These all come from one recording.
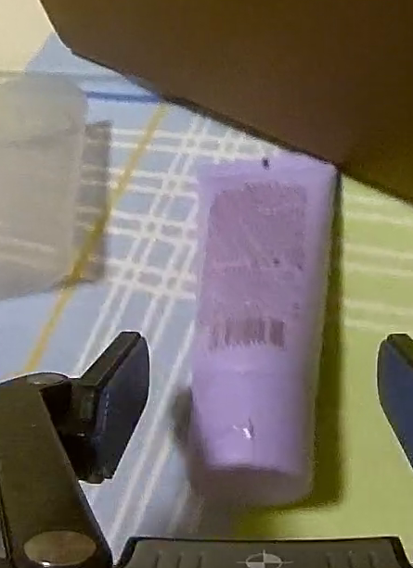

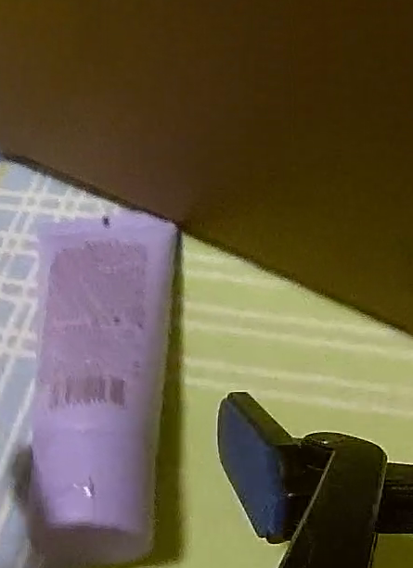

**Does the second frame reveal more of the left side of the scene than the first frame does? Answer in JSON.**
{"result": "no"}

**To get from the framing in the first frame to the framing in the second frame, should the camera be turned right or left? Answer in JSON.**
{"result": "right"}

